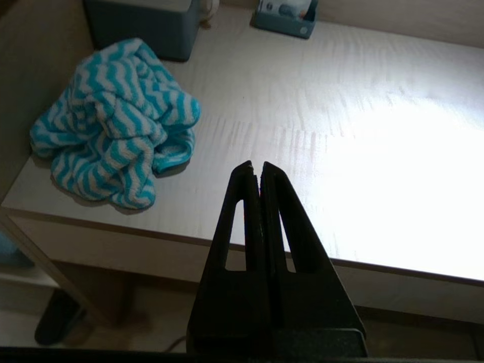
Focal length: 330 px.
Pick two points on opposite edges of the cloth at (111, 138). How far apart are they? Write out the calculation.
True size: about 19.0 cm
Endpoints: (69, 190), (167, 71)
Size in pixels = sqrt((167 - 69)^2 + (190 - 71)^2) = 154 px
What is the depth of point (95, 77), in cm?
33.2
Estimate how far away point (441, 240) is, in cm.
41.8
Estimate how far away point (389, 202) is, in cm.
44.0
